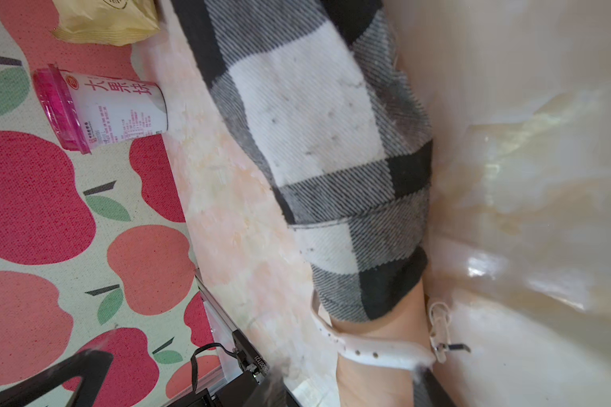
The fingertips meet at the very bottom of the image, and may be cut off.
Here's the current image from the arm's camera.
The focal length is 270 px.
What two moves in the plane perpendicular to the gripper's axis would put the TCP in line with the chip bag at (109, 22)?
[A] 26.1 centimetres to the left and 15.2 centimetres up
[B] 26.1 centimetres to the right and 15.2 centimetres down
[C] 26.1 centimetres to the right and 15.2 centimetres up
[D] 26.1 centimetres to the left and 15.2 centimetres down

A

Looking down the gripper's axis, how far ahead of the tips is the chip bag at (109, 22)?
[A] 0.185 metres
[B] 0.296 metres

B

